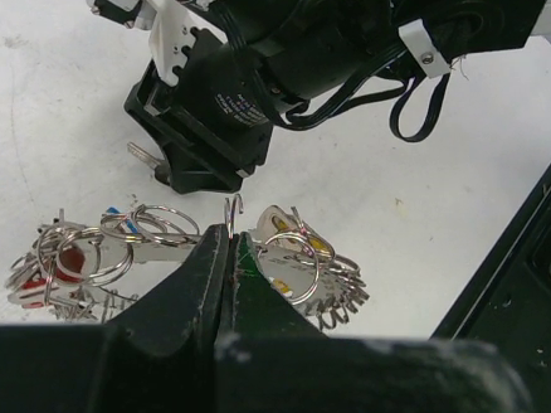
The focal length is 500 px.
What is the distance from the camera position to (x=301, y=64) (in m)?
0.26

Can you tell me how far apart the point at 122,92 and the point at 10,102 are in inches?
3.67

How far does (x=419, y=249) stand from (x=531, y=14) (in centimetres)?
31.3

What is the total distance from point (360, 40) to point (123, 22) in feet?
0.42

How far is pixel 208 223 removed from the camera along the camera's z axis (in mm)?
422

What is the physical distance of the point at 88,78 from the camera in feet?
1.39

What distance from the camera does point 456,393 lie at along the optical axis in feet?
0.11

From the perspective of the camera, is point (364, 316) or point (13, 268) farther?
point (364, 316)

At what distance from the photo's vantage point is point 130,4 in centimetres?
25.3

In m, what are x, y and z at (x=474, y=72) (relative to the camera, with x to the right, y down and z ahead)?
(0.253, -0.171, 0.635)

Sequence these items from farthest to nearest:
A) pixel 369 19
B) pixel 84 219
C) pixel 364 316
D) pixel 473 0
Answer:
pixel 364 316 → pixel 84 219 → pixel 369 19 → pixel 473 0

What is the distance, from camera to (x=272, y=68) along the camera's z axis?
26.6 cm

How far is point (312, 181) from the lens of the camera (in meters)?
0.48

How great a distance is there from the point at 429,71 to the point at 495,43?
31 mm

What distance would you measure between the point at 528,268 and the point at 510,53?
0.31 metres

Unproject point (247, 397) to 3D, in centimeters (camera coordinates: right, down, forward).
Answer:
(-0.2, 1.2, 3.2)

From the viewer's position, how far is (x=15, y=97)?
0.39m

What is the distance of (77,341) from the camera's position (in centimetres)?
3.3

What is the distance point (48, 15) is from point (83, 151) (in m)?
0.14

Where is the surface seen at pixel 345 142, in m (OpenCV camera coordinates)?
(0.071, -0.066, 0.512)

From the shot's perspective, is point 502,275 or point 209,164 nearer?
point 209,164

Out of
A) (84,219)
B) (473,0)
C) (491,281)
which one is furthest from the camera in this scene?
(491,281)

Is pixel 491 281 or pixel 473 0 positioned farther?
pixel 491 281
